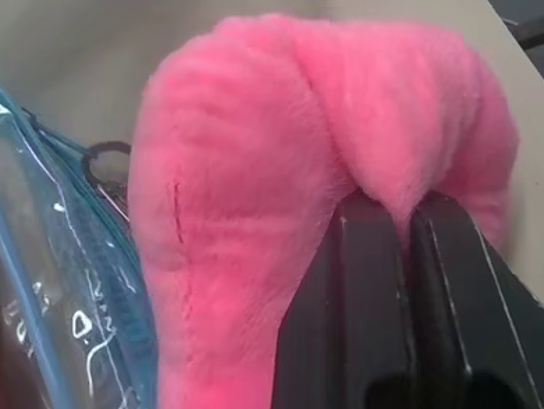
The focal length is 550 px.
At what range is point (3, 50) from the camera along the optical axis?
8.06 inches

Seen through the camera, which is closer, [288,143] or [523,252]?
[288,143]

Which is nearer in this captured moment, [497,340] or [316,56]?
[497,340]

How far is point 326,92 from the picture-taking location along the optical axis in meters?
0.091

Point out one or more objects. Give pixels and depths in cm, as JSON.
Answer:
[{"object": "pink heart", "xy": [315, 123], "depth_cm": 9.1}]

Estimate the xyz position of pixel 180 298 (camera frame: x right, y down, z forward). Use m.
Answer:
(-0.015, 0.015, 0.092)

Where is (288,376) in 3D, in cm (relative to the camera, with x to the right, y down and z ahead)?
(0.2, 1.9, 6.2)

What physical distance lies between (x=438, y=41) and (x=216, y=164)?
4.5 cm

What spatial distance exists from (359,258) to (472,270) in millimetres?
14

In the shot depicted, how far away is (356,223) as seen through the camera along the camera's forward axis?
74mm

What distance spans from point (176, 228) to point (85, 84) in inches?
4.80

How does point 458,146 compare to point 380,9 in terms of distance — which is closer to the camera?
point 458,146

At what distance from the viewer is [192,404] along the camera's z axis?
0.091 m

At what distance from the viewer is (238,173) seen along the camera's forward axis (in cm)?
9.0

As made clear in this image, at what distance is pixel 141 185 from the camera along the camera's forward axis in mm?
93

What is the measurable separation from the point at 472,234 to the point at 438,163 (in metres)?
0.018

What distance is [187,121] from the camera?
3.48 inches

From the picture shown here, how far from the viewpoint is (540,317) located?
64 mm
